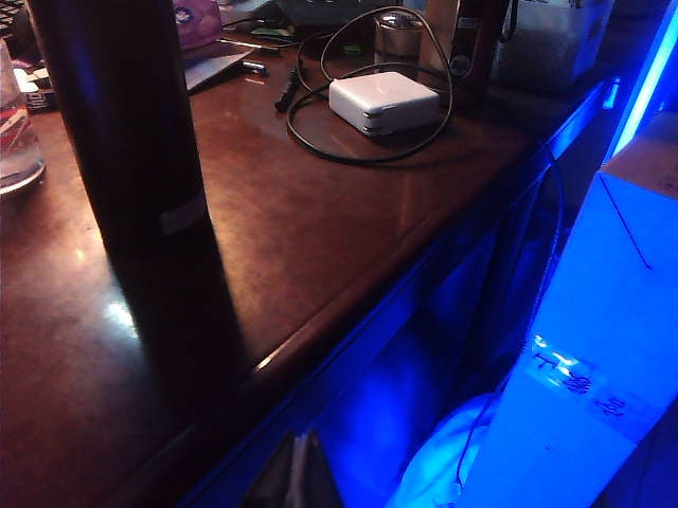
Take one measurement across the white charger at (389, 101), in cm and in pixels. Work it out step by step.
Physical size ≈ 9.7 cm
Edge pixels: (334, 111), (438, 94)
Size in pixels = √((438 - 334)² + (111 - 94)²) = 105 px
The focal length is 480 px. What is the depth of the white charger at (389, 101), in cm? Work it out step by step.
Distance = focal length · physical size / size in pixels = 480 · 9.7 / 105 = 44.3 cm
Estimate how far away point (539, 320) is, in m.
0.419
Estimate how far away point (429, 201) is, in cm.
34.6
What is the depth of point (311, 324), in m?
0.246
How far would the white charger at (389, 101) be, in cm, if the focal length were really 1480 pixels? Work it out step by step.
Distance = focal length · physical size / size in pixels = 1480 · 9.7 / 105 = 136.7 cm
